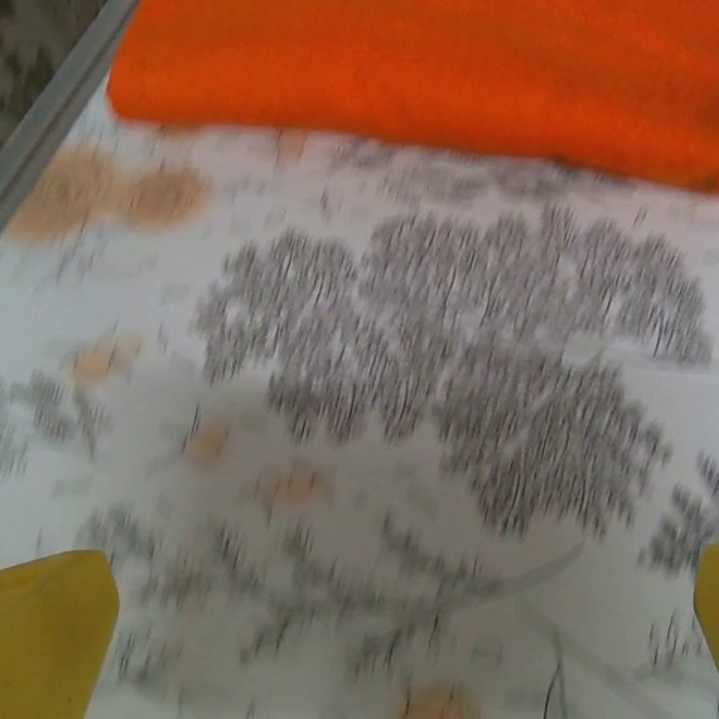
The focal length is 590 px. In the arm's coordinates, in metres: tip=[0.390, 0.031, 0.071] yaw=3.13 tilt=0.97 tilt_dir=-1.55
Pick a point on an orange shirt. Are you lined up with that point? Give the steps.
Orange shirt: at (463, 77)
Spot straight below the gripper: (413, 612)
Error right in the picture ≈ 0.021 m
Error up in the picture ≈ 0.157 m
Picture right, in the arm's axes = (cos(yaw), sin(yaw)) = (cos(3.13), sin(3.13)) = (-1.000, 0.012)
Picture up, in the arm's axes = (-sin(yaw), cos(yaw)) = (-0.012, -1.000)
Move = error right × picture right + error up × picture up = 0.021 × (-1.000, 0.012) + 0.157 × (-0.012, -1.000) = (-0.023, -0.157) m
Goal = tip + move = (0.390, 0.031) + (-0.023, -0.157) = (0.367, -0.126) m
Distance to move = √((-0.023)² + (-0.157)²) = 0.159 m
Lined up (within 0.02 m)? 0.159 ≥ 0.02, so no
